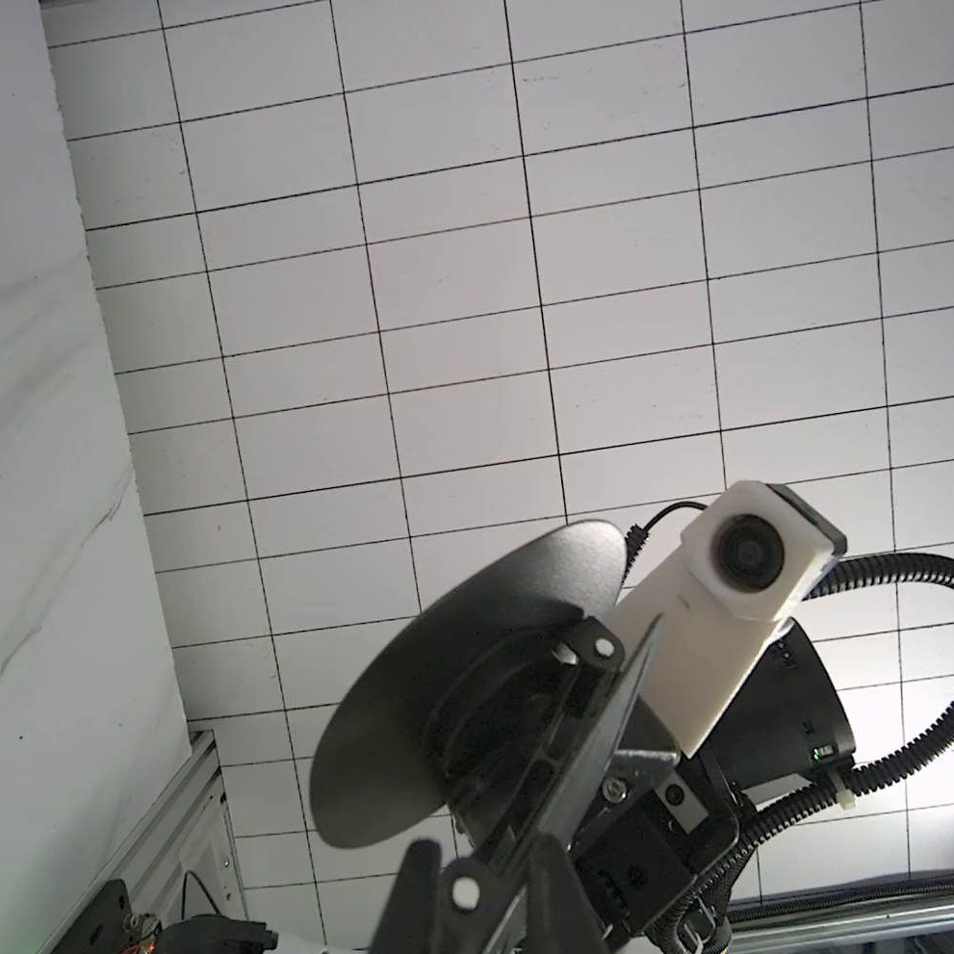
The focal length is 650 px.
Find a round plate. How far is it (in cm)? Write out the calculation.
Location: (373, 785)
Opposite edges: (321, 834), (587, 521)
Apparent size = sqrt((587 - 321)**2 + (834 - 521)**2) = 411 px
True size ~ 8.8 cm
Depth = focal length * true size / apparent size = 650 * 8.8 / 411 = 13.9 cm
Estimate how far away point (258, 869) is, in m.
0.741
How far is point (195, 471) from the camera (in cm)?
68.2
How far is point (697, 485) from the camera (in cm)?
67.9
